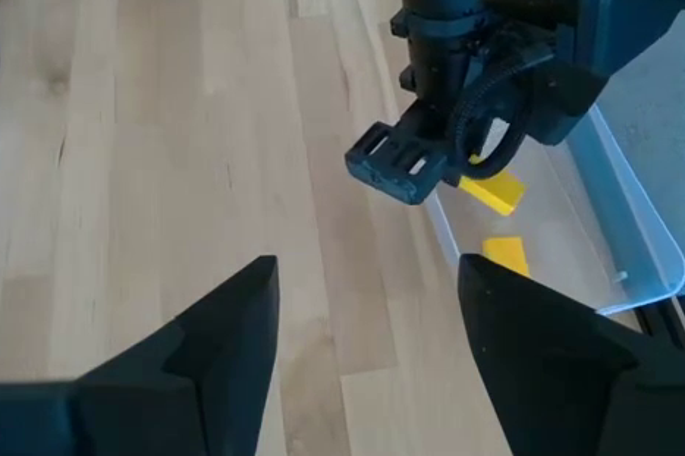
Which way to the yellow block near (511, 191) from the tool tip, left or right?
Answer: right
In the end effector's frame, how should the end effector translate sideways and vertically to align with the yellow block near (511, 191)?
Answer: right 13.0 cm and down 6.7 cm
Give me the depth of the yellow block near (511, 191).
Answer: around 36.7 cm
